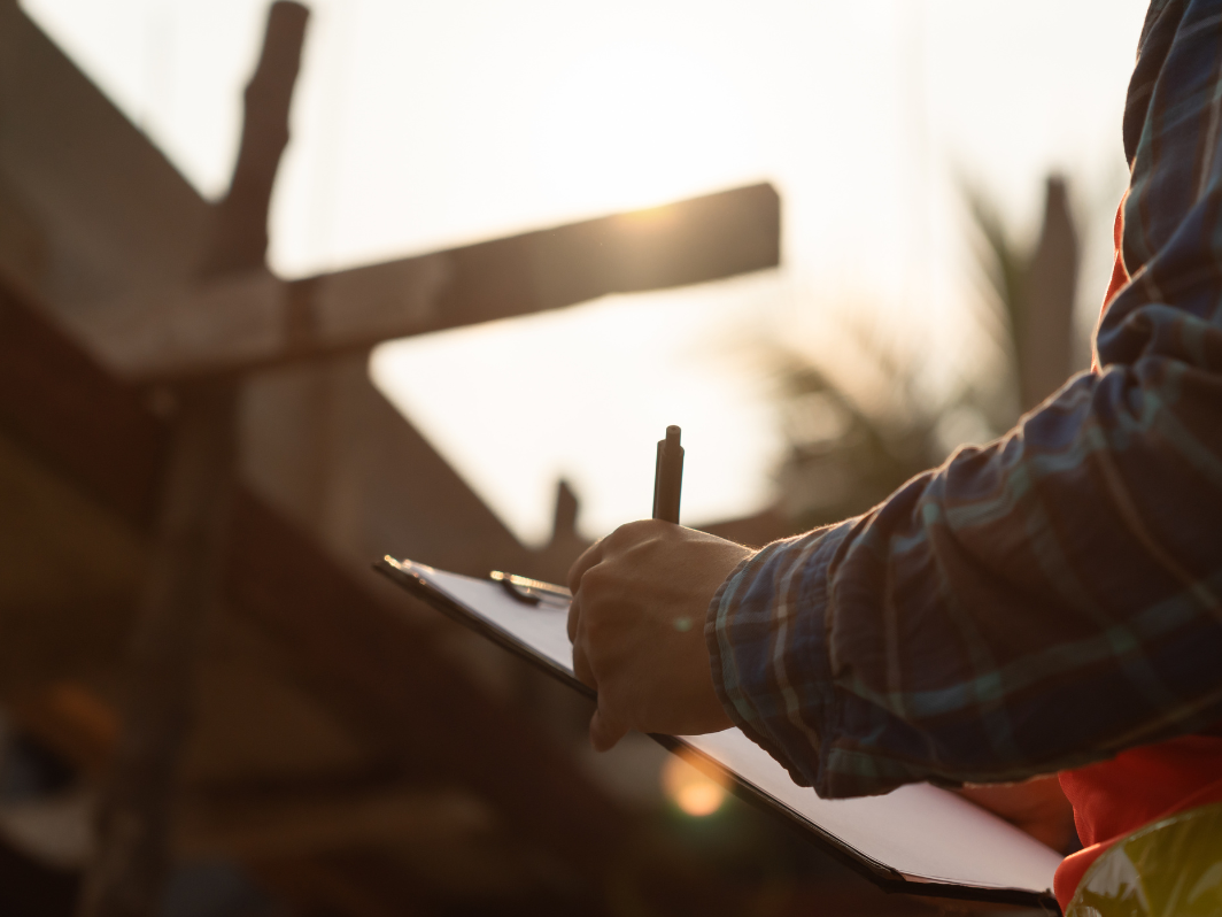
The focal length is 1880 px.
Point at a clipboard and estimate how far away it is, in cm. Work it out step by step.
Location: (850, 831)
Opposite edges: (380, 562), (1054, 909)
Span in the image = √((1054 − 380)² + (909 − 562)²) = 758 px
Actual span ≈ 33.1 cm
Distance = focal length × actual span / span in the image = 1880 × 33.1 / 758 = 82.1 cm
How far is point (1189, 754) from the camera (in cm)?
68.5
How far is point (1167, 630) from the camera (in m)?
0.616
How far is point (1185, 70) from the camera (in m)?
0.684
